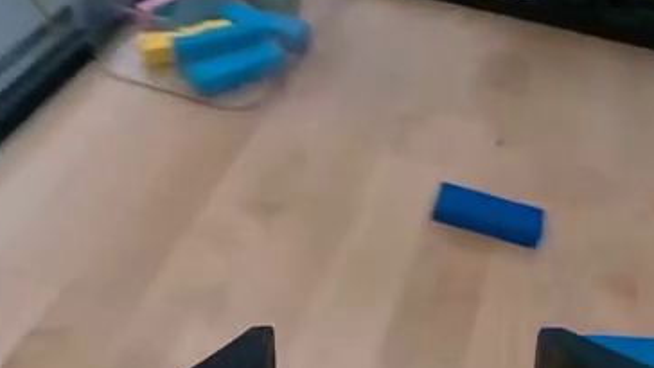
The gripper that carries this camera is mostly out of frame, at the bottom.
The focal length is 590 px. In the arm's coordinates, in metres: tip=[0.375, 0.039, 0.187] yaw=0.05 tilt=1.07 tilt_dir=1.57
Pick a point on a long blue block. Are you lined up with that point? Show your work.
Long blue block: at (216, 76)
Where the gripper would land if it went straight down: below the image
Error right in the image ≈ -0.101 m
Error up in the image ≈ 0.342 m
Image right, in the arm's axes = (cos(yaw), sin(yaw)) = (cos(0.05), sin(0.05)) = (0.999, 0.050)
Image up, in the arm's axes = (-sin(yaw), cos(yaw)) = (-0.050, 0.999)
Move = error right · image right + error up · image up = -0.101 · (0.999, 0.050) + 0.342 · (-0.050, 0.999) = (-0.118, 0.337) m
Goal = tip + move = (0.375, 0.039) + (-0.118, 0.337) = (0.257, 0.376) m
Distance to move = √((-0.118)² + 0.337²) = 0.357 m
Lined up (within 0.02 m)? 0.357 ≥ 0.02, so no
